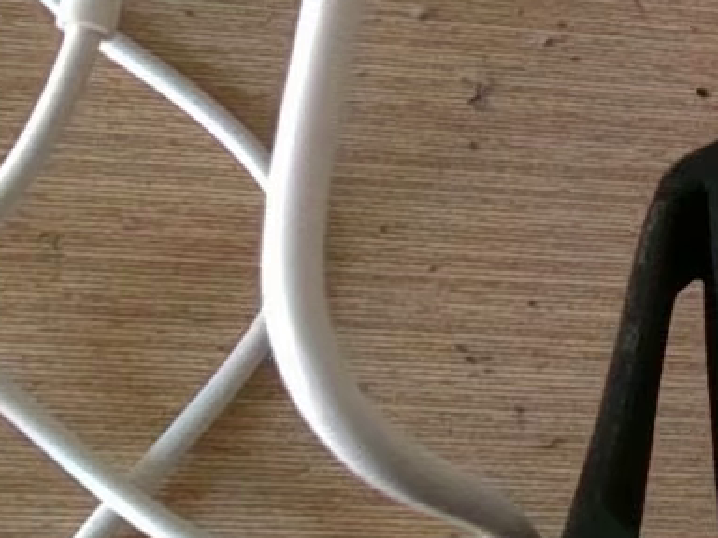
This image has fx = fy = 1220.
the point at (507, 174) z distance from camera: 155 mm
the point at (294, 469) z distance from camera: 151 mm
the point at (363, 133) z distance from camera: 160 mm
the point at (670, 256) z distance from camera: 109 mm
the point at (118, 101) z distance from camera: 165 mm
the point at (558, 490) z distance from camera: 145 mm
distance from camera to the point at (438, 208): 156 mm
